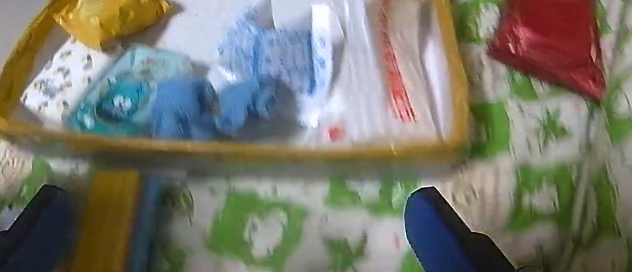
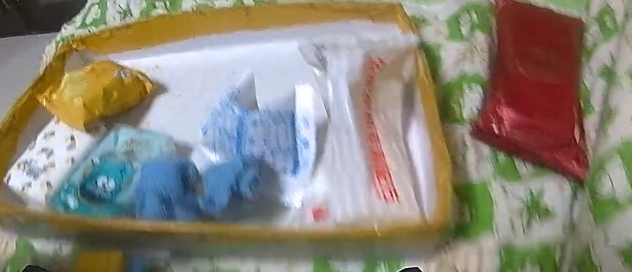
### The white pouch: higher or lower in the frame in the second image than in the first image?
Lower.

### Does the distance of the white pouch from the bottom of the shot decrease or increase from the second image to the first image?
Increase.

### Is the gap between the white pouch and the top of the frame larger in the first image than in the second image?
No.

